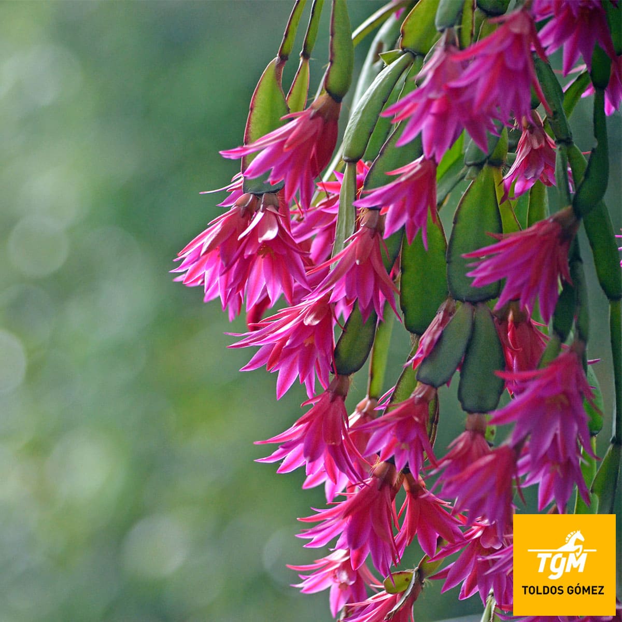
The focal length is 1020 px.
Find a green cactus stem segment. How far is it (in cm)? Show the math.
Pixel: (594, 165)
Opposite edges: (584, 215), (603, 90)
Size in pixels = √((603 - 584)² + (215 - 90)²) = 126 px
True size ≈ 4.6 cm
Distance = focal length × true size / size in pixels = 1020 × 4.6 / 126 = 37.2 cm
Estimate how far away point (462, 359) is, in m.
0.370
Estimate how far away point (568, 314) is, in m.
0.351
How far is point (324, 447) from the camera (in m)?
0.387
